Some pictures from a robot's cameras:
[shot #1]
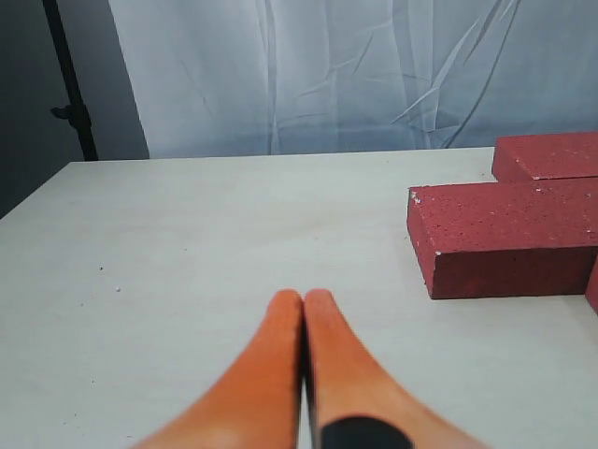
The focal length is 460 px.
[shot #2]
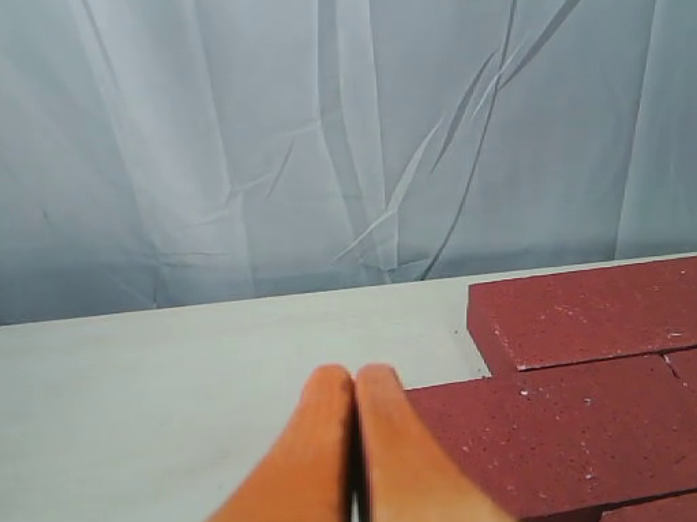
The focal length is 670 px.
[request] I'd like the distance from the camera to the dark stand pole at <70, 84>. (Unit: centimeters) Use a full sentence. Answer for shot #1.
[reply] Measured from the camera, the dark stand pole at <70, 84> is 70.6 centimetres away.
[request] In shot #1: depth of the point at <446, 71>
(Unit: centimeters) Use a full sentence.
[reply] The range from the camera to the point at <446, 71> is 65.2 centimetres.
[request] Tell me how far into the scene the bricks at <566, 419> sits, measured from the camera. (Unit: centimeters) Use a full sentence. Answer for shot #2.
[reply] The z-distance from the camera to the bricks at <566, 419> is 46.4 centimetres.
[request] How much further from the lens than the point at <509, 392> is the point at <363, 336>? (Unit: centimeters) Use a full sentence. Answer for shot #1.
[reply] The difference in camera distance, the point at <363, 336> minus the point at <509, 392>, is 5.4 centimetres.
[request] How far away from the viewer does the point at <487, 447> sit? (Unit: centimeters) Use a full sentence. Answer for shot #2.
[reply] The picture puts the point at <487, 447> at a depth of 44.4 centimetres.
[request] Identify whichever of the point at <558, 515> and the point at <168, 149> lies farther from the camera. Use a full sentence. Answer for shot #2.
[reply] Measured from the camera, the farther of the point at <558, 515> and the point at <168, 149> is the point at <168, 149>.
